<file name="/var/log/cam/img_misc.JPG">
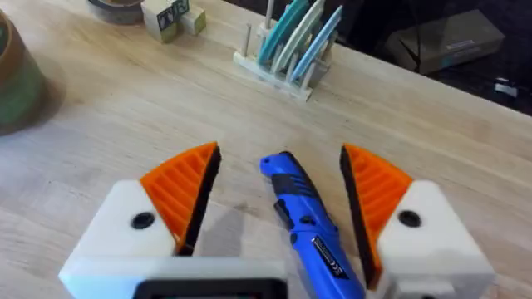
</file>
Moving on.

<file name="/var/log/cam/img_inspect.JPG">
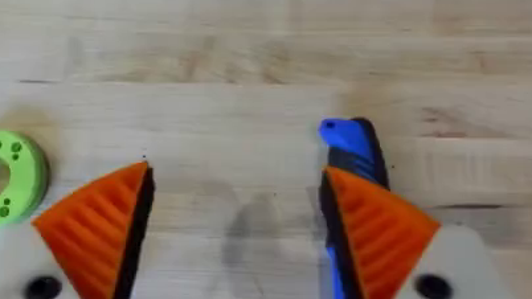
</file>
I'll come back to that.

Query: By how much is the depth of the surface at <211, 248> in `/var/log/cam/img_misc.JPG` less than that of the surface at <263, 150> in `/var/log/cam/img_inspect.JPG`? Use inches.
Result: 3.4 inches
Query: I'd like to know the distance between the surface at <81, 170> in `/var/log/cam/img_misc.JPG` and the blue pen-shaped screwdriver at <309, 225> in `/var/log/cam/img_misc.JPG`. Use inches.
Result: 10.8 inches
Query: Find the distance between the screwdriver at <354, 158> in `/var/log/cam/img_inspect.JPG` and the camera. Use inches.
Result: 15.3 inches
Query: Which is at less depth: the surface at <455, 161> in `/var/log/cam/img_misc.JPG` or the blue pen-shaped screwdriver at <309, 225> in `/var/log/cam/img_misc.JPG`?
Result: the blue pen-shaped screwdriver at <309, 225> in `/var/log/cam/img_misc.JPG`
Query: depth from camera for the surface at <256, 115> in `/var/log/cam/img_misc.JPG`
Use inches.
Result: 16.8 inches
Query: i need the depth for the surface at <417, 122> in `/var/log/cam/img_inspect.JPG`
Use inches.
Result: 17.0 inches
